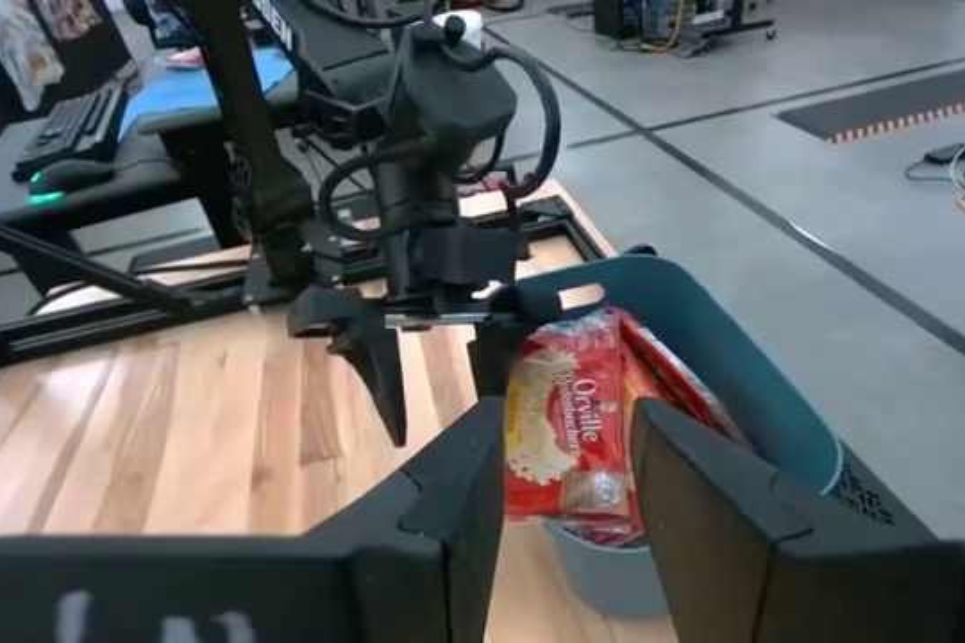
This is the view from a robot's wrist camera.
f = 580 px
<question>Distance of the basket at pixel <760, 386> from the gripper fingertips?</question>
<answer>14.5 in.</answer>
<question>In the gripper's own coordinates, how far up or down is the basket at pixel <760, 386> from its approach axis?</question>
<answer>Down: 5.5 in.</answer>
